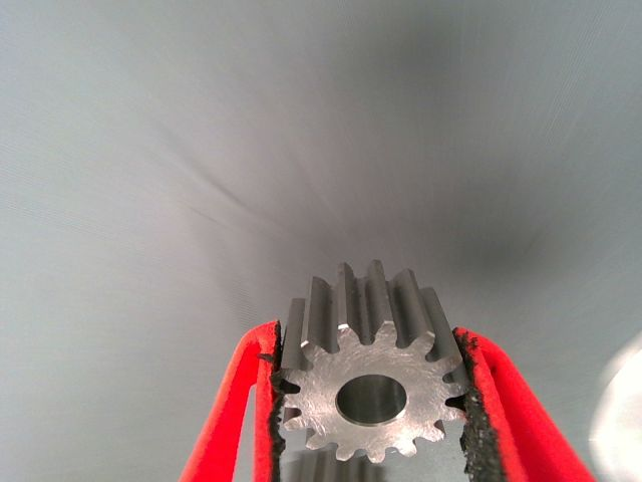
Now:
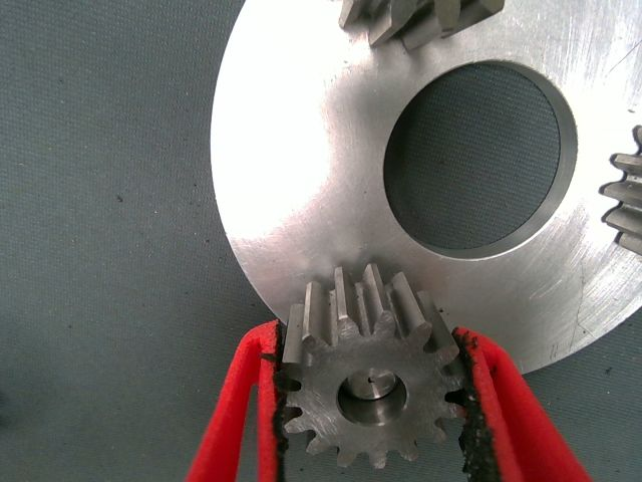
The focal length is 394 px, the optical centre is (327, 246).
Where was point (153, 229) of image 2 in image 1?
hidden
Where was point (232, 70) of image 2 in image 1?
[622, 365]
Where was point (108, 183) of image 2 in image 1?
hidden
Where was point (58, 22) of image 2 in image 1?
[517, 323]
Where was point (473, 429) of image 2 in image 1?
on the gripper
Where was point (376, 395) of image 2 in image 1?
moved
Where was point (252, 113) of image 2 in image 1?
[626, 385]
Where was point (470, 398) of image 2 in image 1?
on the gripper
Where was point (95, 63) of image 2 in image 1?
[529, 342]
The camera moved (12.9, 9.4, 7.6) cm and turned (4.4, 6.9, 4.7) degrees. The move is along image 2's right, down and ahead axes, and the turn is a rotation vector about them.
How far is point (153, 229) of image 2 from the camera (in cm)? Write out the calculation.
In image 1: hidden, so can't triangulate
Estimated depth ≈ 11.2 cm
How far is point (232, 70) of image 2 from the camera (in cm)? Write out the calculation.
In image 1: (622, 365)
Lens distortion: small
With the camera's turn undone = (622, 365) rotated by (-4.4, -6.9, -4.7) degrees = (569, 366)
Parallax in x = 569 − 232 = 337 px
Pixels from centre = 569 − 327 = 242 px
Depth = (focal length × move right − pixels from centre × move ahead) / parallax = (394 × 12.9 − 242 × 7.6) / 337 = (5082.6 − 1839.2) / 337 = 3243.4 / 337 = 9.6 cm
